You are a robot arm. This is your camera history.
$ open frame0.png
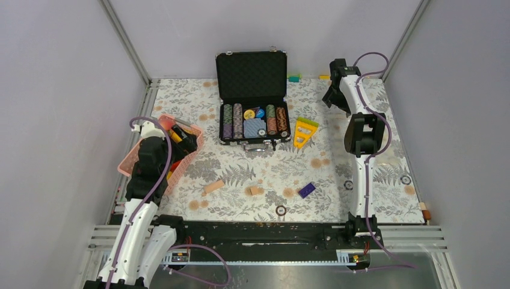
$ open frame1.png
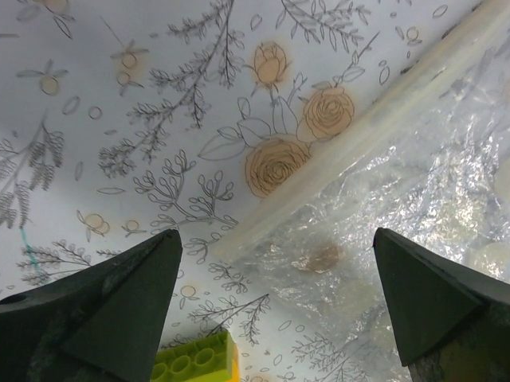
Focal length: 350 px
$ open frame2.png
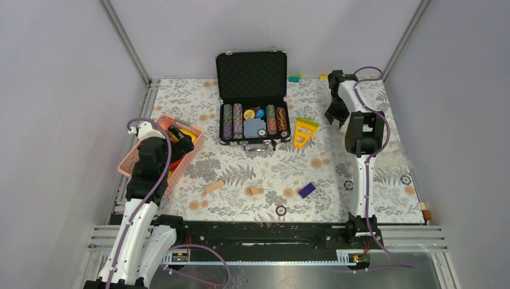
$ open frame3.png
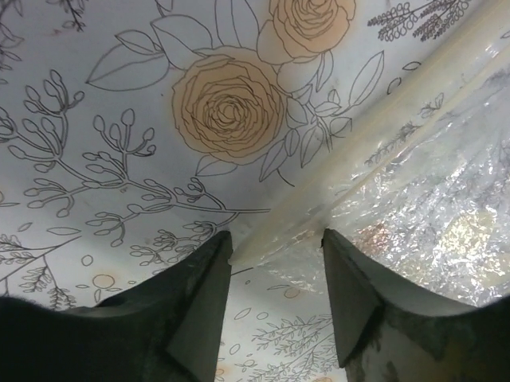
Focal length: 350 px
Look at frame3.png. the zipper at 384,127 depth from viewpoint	130 mm
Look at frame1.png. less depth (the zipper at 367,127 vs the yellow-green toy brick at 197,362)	The zipper
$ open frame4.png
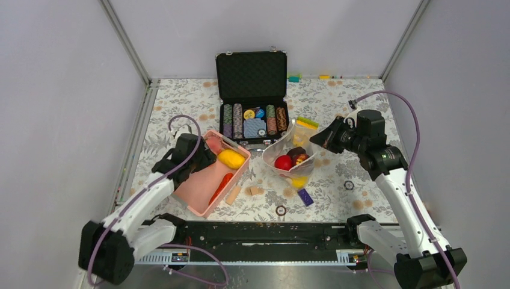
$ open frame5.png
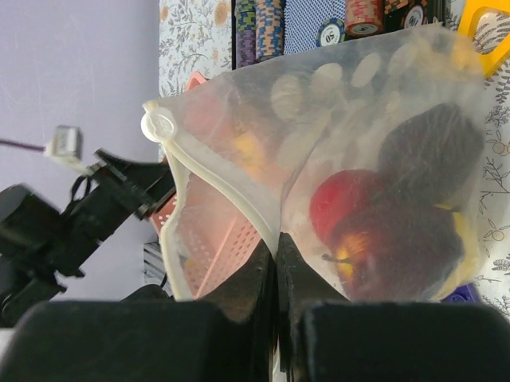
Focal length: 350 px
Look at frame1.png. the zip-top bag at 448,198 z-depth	202 mm
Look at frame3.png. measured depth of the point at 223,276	132 mm
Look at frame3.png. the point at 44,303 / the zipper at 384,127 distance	164 mm
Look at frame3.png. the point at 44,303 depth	158 mm
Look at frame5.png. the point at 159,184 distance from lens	451 mm
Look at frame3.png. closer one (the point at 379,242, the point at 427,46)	The point at 427,46
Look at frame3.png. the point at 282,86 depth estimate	117 mm
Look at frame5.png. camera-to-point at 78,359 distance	32 mm
